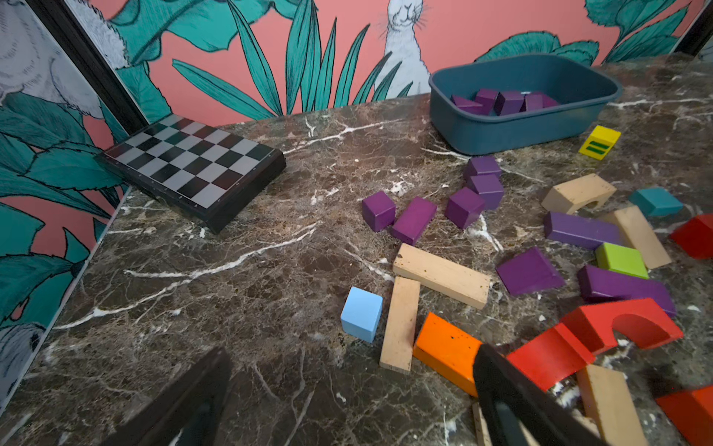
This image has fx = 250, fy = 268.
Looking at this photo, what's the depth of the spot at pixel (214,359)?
Around 85 mm.

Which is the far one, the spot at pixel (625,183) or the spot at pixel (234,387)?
The spot at pixel (625,183).

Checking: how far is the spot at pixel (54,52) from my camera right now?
Around 368 mm.

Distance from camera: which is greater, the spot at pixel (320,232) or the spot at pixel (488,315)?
The spot at pixel (320,232).

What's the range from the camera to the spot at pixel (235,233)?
Around 315 mm.

